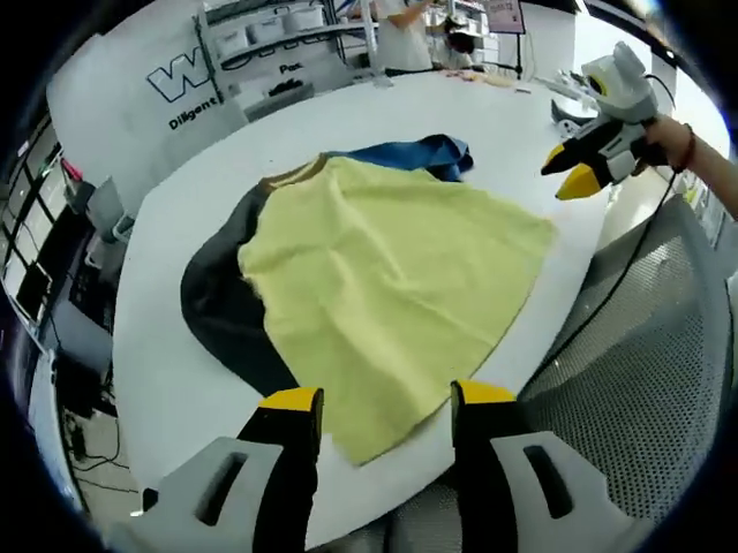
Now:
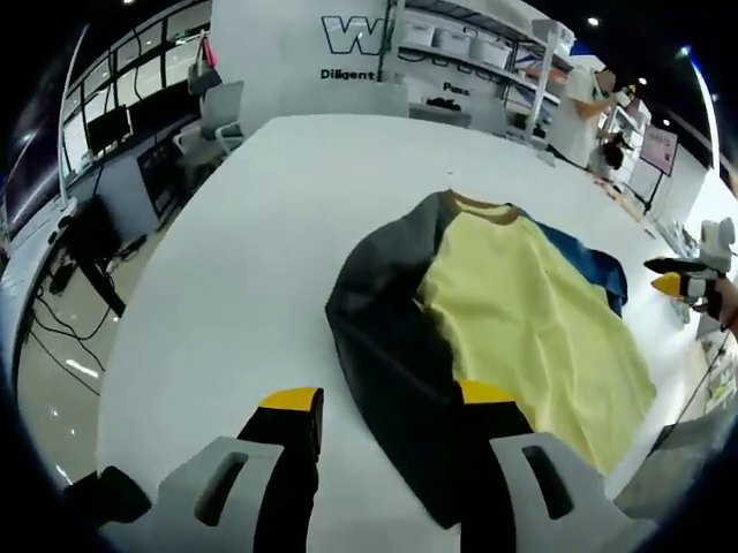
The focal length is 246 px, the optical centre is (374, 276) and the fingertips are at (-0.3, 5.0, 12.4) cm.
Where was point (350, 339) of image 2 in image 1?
[208, 328]
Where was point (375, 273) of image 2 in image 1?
[204, 278]
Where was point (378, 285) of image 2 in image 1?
[211, 283]
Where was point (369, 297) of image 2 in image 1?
[206, 296]
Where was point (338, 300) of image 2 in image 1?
[189, 308]
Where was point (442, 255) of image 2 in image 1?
[255, 235]
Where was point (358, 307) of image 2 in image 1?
[202, 306]
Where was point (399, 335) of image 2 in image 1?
[237, 306]
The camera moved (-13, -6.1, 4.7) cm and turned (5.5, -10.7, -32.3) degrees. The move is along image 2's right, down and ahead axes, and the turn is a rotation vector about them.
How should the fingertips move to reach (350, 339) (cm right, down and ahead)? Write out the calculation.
In image 1: (208, 328)
Lens distortion: too large to triangulate
Depth by eye ≈ 17.1 cm
Right of the camera = (x - centre x) · depth / focal length = (350 - 374) · 17.1 / 246 = -1.7 cm
Down from the camera = (y - centre y) · depth / focal length = (339 - 276) · 17.1 / 246 = 4.4 cm
Offset = (right, down, depth) - fingertips = (-1.7, 4.4, 17.1) - (-0.3, 5.0, 12.4) = (-1.4, -0.6, 4.7) cm
Is that point where the fingertips would close? no
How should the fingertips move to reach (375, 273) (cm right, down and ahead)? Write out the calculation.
In image 1: (204, 278)
Lens distortion: too large to triangulate
Depth by eye ≈ 20.7 cm
Right of the camera = (x - centre x) · depth / focal length = (375 - 374) · 20.7 / 246 = 0.1 cm
Down from the camera = (y - centre y) · depth / focal length = (273 - 276) · 20.7 / 246 = -0.3 cm
Offset = (right, down, depth) - fingertips = (0.1, -0.3, 20.7) - (-0.3, 5.0, 12.4) = (0.4, -5.3, 8.3) cm
Is that point where the fingertips would close? no
